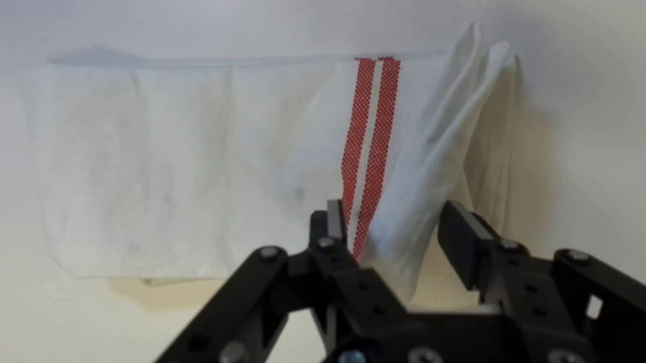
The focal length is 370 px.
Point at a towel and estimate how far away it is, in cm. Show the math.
Location: (194, 152)
Opposite edges: (38, 195), (509, 153)
Apparent span = √((509 - 38)² + (195 - 153)²) = 473 px
Real span ≈ 34.2 cm
Distance from the camera = focal length × real span / apparent span = 370 × 34.2 / 473 = 26.8 cm
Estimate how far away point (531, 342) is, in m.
0.077
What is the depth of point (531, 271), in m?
0.106
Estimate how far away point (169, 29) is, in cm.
24.5
